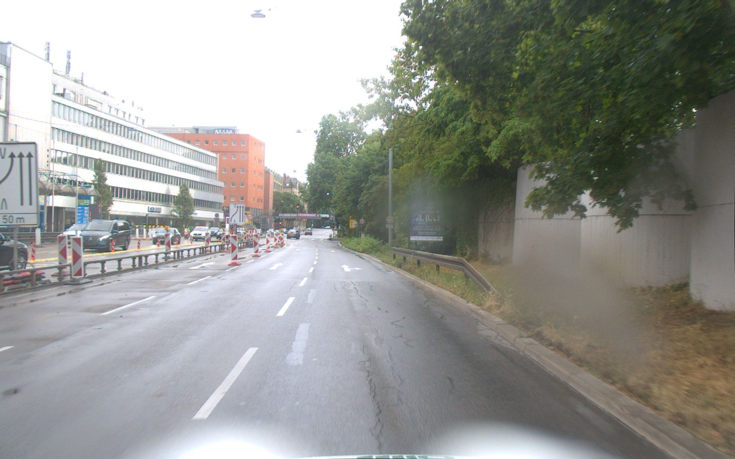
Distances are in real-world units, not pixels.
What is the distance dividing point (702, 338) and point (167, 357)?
6.39 m

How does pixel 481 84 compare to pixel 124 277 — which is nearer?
pixel 481 84

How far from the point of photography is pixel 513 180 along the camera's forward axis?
21055mm

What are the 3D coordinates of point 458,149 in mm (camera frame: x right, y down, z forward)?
(3023, -2595, 21995)

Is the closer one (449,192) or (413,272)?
(413,272)

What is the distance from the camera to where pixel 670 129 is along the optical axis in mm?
10845

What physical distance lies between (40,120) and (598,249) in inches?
2791

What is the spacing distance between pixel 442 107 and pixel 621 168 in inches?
406

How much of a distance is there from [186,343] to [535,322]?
199 inches

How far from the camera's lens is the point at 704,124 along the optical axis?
952cm

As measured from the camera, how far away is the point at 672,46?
6.65 meters

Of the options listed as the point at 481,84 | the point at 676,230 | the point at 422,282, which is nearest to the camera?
the point at 481,84

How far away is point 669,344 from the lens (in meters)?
7.54

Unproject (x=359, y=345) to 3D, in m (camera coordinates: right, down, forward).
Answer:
(-0.18, 1.51, 8.18)

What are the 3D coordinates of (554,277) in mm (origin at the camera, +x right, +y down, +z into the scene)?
(4233, 1155, 14439)

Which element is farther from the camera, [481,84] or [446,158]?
[446,158]

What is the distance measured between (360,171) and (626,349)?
207 feet

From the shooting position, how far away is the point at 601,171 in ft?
32.1

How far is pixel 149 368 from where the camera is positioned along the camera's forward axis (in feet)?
21.9

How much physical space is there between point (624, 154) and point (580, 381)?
15.8ft

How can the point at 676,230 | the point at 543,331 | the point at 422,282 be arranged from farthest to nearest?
the point at 422,282, the point at 676,230, the point at 543,331

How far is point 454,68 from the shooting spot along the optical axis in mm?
10315

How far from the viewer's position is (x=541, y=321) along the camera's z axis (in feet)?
31.5
